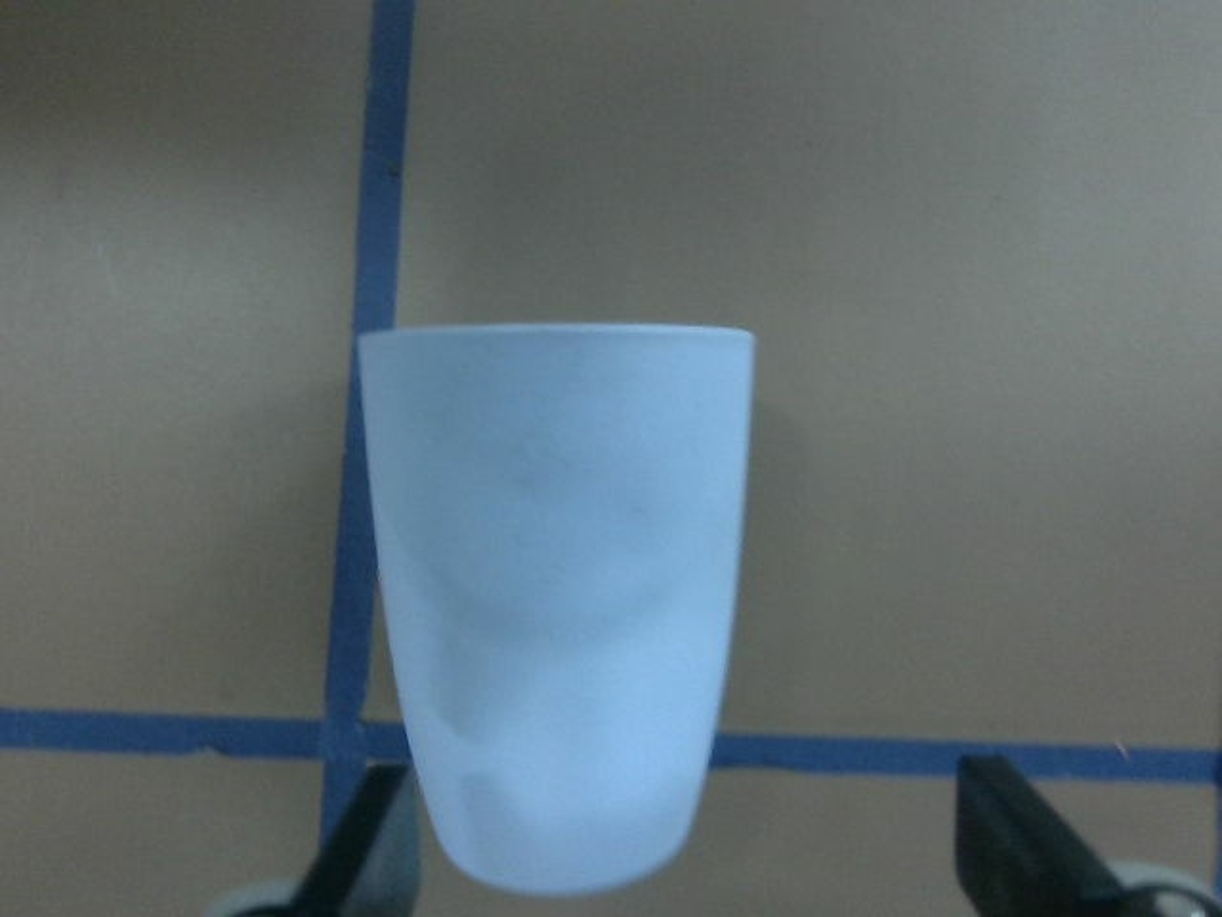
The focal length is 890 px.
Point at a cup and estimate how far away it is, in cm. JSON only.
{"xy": [558, 467], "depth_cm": 14.6}
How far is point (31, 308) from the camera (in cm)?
20.6
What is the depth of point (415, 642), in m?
0.163
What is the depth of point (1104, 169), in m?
0.238
